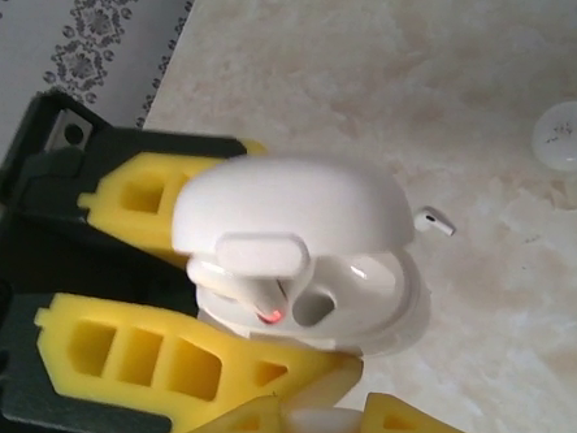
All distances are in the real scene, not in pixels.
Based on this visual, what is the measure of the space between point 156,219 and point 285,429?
2.09 inches

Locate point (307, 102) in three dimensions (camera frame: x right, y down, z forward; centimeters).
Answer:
(1.9, -11.4, 51.3)

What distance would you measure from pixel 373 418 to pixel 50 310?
0.071 metres

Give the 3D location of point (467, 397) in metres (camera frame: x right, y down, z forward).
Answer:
(0.127, 0.128, 0.350)

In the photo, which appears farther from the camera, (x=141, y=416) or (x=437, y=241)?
(x=437, y=241)

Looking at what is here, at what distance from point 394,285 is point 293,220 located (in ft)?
0.072

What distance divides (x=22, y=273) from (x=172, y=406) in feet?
0.182

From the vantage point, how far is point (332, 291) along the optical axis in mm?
90

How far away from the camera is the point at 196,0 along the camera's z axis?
0.672 meters

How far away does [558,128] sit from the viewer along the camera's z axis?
0.342 metres

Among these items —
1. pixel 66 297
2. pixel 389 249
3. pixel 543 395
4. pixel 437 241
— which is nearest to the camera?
pixel 389 249

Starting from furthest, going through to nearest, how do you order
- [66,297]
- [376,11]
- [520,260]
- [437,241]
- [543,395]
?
[376,11] → [437,241] → [520,260] → [543,395] → [66,297]

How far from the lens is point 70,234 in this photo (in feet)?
0.422

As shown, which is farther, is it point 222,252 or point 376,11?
point 376,11

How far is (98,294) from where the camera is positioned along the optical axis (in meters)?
0.140

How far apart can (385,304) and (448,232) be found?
1.041 feet

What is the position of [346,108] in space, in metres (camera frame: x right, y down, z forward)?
(0.055, -0.101, 0.482)

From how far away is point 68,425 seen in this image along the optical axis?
0.099 m

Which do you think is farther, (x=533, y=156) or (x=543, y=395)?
(x=533, y=156)

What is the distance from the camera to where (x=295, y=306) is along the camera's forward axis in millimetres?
91

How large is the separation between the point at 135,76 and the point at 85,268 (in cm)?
63.6

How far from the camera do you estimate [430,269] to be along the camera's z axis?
39.2cm

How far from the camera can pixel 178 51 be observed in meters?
0.667
